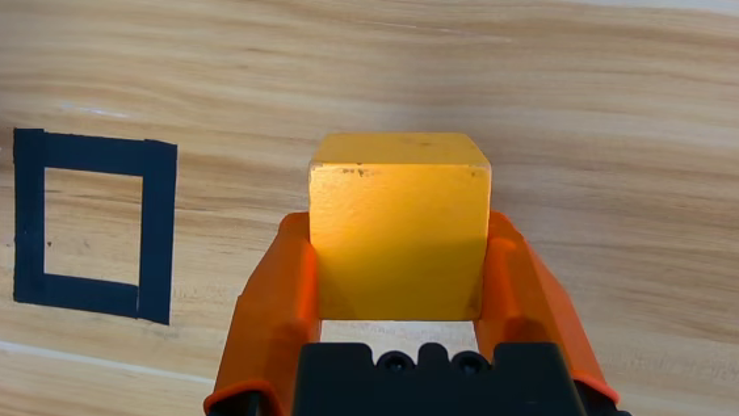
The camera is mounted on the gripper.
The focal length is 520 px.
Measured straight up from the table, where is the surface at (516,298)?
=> 151 mm
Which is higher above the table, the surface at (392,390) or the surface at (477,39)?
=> the surface at (392,390)
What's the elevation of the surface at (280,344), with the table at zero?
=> 168 mm
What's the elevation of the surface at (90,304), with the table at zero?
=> 0 mm
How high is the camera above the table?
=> 258 mm
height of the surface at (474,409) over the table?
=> 188 mm
